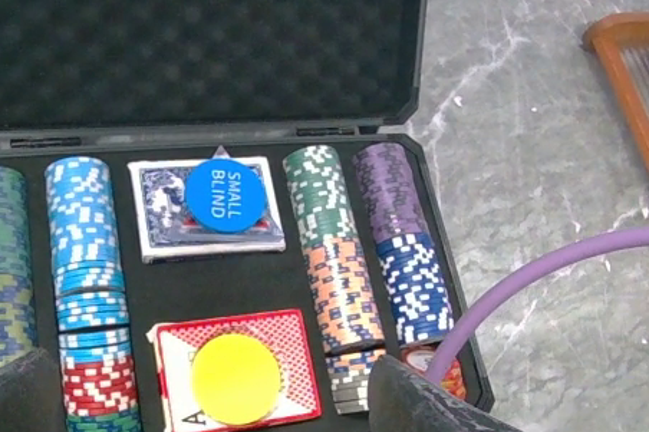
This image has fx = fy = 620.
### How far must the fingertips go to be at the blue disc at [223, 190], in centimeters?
24.0 cm

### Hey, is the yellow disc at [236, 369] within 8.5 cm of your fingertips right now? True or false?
False

